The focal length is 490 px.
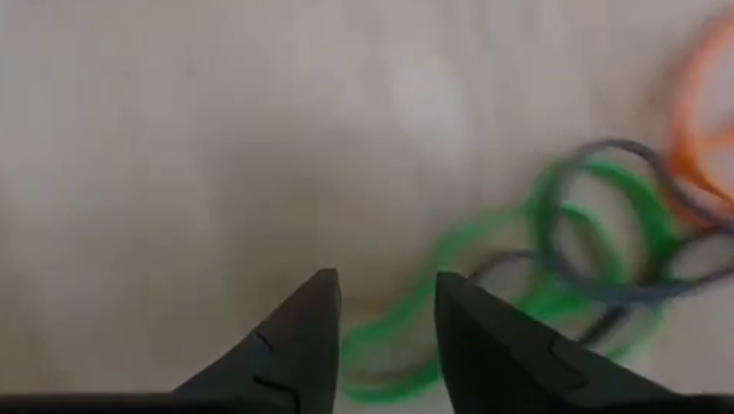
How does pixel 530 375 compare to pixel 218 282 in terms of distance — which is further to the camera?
pixel 218 282

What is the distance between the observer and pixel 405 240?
11.8cm

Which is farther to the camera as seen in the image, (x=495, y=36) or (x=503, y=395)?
(x=495, y=36)

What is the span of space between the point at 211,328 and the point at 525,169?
0.08 metres

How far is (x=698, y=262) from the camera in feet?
0.41

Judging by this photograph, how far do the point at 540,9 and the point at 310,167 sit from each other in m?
0.07

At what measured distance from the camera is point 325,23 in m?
0.11

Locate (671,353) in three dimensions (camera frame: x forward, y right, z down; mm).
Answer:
(127, 78, 37)

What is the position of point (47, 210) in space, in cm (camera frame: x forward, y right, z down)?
(10.8, -7.3, 0.1)

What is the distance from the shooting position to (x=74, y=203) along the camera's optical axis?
0.11 metres

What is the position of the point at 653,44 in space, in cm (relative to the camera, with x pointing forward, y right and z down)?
(12.3, 7.1, -4.0)

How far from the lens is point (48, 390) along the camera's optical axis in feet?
0.36

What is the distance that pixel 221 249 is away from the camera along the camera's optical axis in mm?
113

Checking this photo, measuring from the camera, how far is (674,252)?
4.85 inches

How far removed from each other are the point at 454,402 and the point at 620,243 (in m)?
0.06

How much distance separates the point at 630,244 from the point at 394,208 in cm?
6.0

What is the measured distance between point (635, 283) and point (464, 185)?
5.0 centimetres

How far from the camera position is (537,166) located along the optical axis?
0.397 feet

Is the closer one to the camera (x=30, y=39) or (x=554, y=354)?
(x=554, y=354)

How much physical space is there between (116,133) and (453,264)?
0.08 metres

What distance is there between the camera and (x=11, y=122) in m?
0.11
